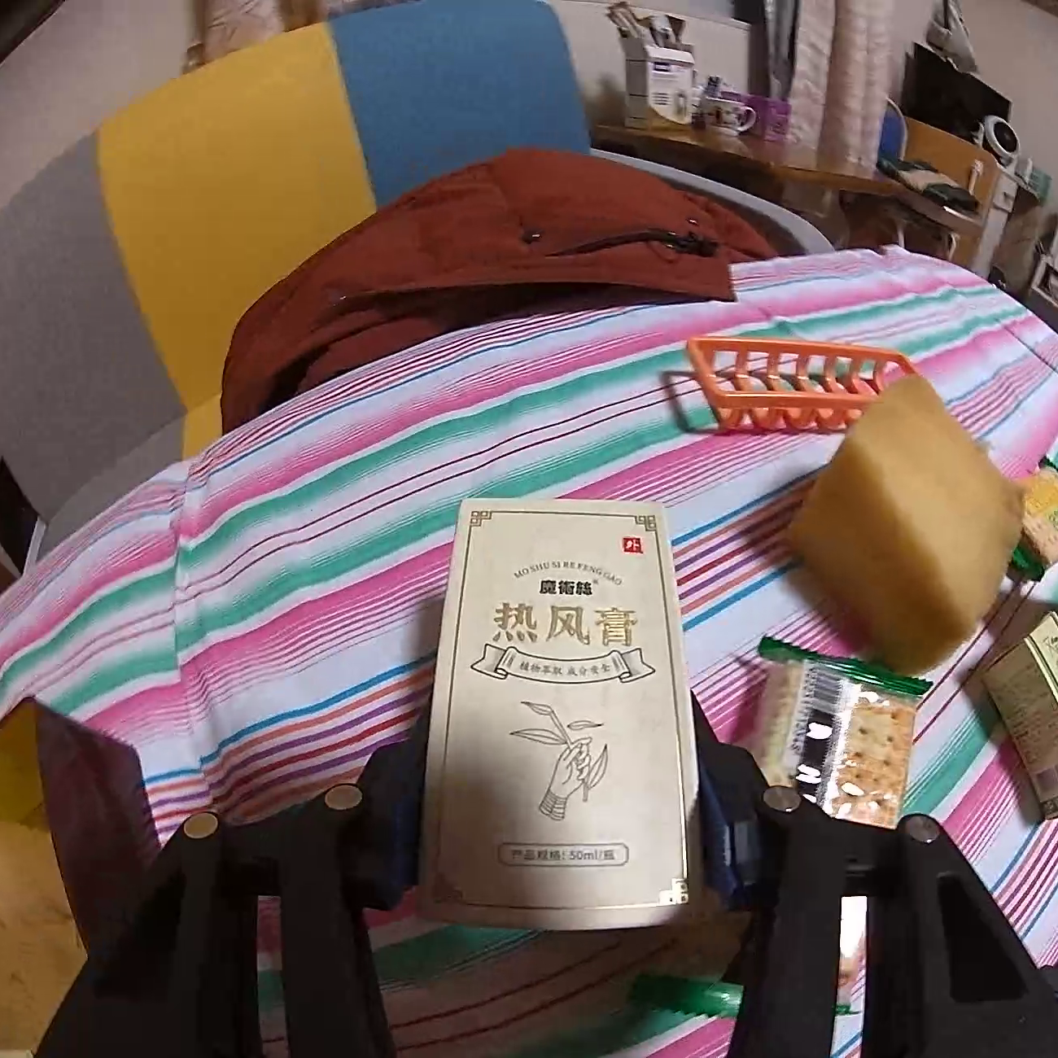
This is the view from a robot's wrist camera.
(1) How wide do my fingers need to spread to hold the cream ointment box? [mm] Digits only.
Solution: 50
